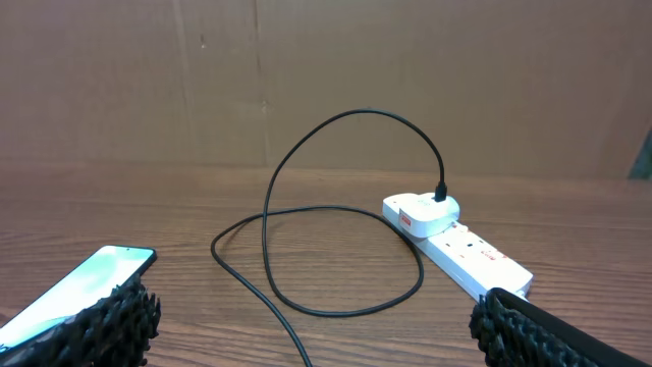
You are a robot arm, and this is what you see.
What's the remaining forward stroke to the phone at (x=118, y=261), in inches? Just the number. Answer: 9.2
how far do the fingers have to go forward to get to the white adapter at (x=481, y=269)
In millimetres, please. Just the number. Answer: 199
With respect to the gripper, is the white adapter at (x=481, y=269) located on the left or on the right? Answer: right
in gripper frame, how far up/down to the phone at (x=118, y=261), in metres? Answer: down: 0.169
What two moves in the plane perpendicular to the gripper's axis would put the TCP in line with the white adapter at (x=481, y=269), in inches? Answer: right: 6.3, then down: 5.9
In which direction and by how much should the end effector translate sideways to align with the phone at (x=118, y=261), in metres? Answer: left: 0.238
